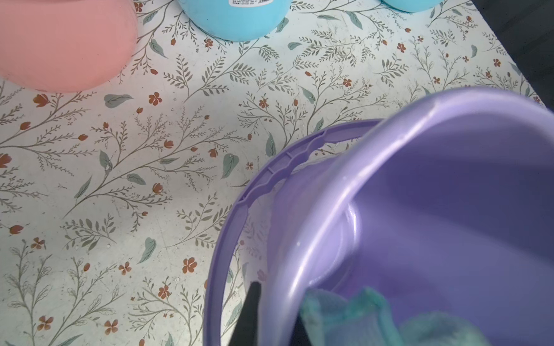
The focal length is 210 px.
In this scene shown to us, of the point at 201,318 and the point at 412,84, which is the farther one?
the point at 412,84

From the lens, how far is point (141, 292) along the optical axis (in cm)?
22.6

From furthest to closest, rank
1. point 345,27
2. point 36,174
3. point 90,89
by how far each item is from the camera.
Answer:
point 345,27, point 90,89, point 36,174

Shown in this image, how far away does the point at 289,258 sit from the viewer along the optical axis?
0.202 ft

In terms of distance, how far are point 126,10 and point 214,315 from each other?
0.957ft

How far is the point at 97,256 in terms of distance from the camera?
0.732ft

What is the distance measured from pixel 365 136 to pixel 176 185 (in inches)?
9.38

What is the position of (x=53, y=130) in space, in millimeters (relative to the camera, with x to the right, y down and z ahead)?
(-263, -47, 235)

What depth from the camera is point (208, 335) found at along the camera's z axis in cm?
11.5

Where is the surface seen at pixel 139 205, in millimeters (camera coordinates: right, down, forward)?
(-162, 36, 240)

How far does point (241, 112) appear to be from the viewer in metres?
0.288

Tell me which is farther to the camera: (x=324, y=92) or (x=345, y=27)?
(x=345, y=27)

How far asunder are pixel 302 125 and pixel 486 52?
1.298ft

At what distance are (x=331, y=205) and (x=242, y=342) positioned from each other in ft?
0.151

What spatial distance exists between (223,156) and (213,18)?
0.159 metres

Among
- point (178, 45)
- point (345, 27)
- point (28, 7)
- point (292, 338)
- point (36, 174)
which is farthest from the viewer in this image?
point (345, 27)

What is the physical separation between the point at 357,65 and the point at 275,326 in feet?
1.210

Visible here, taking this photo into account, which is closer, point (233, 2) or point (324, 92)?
point (233, 2)

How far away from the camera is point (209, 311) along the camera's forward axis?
0.121 meters

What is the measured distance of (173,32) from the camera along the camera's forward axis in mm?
288

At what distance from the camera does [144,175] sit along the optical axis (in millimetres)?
248

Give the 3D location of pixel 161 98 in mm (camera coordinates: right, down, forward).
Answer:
(-151, -90, 268)

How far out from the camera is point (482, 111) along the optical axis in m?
0.075
